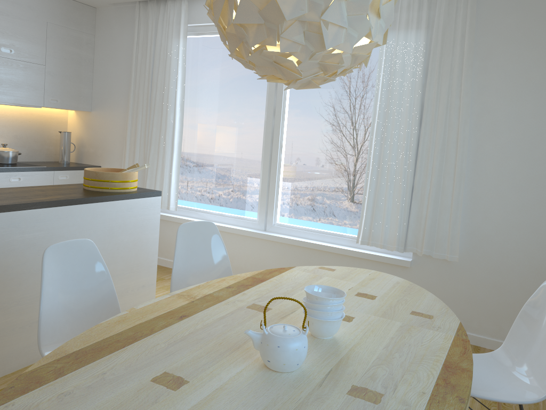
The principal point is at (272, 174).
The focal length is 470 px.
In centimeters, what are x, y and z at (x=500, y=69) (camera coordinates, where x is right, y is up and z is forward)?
(163, 76, 337)

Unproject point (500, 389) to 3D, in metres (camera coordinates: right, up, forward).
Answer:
(0.94, -0.89, 1.96)

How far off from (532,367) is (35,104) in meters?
4.69

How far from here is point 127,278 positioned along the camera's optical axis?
3.35m

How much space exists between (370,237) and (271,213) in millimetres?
1018

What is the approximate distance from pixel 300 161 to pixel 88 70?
2.73m

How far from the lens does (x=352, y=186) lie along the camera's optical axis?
158 inches

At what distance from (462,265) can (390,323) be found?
195 centimetres

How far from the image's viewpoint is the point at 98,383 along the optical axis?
1256 millimetres

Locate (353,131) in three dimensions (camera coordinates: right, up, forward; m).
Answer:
(0.68, 0.37, 4.00)

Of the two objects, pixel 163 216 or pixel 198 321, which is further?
pixel 163 216

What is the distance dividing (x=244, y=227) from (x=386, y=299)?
2.51 metres

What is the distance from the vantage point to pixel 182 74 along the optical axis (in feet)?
15.4

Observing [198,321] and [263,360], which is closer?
[263,360]

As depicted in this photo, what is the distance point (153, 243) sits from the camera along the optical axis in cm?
355

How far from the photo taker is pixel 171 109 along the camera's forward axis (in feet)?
15.5

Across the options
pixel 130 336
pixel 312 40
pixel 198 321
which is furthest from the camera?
pixel 198 321

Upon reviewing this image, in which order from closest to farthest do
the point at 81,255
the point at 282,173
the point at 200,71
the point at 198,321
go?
the point at 198,321 → the point at 81,255 → the point at 282,173 → the point at 200,71

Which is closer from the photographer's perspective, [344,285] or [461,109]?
[344,285]

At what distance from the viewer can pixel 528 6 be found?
10.8ft

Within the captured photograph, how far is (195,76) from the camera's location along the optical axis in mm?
4769

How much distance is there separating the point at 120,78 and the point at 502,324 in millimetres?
4296

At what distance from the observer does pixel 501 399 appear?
1835mm
